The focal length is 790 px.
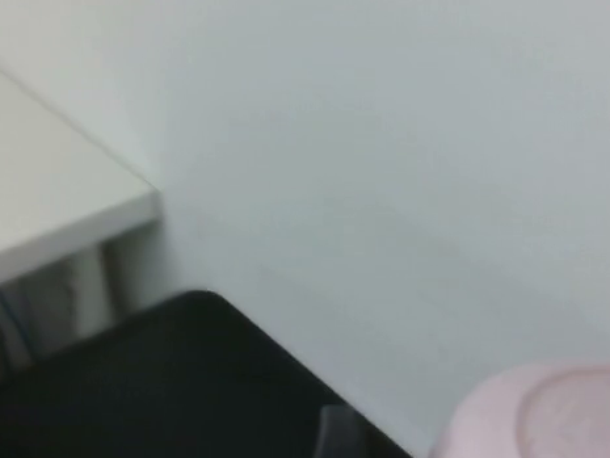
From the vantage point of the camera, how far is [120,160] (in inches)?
29.92

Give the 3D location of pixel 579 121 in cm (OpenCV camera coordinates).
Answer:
(11.0, -4.3, 32.9)

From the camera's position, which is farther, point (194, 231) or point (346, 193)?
point (194, 231)

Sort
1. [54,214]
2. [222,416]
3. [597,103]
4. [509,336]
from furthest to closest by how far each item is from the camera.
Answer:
[54,214] > [222,416] > [509,336] > [597,103]

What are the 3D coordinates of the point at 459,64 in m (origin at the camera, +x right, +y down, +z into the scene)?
(0.069, -0.074, 0.365)

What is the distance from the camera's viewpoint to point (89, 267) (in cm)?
78.5

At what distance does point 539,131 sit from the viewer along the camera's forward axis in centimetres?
34.4

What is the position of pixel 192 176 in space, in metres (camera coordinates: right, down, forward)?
(-0.090, -0.042, 0.628)

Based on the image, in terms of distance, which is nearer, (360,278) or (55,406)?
(360,278)

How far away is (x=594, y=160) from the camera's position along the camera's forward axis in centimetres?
32.9

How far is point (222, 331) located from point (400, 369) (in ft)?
0.654

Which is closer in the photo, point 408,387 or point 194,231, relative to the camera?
point 408,387

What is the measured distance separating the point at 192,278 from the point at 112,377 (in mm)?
130

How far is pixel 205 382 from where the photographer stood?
604mm

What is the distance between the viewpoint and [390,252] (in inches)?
17.69

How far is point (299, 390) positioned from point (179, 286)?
0.194 m

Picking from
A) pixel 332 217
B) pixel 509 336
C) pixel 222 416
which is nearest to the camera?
pixel 509 336

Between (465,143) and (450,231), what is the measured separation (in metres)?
0.049

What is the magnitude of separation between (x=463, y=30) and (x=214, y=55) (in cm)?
21.9

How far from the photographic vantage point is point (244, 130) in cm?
53.5

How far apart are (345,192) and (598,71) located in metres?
0.179

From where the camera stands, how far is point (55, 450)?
54.9 cm

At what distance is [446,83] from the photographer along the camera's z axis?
375 millimetres
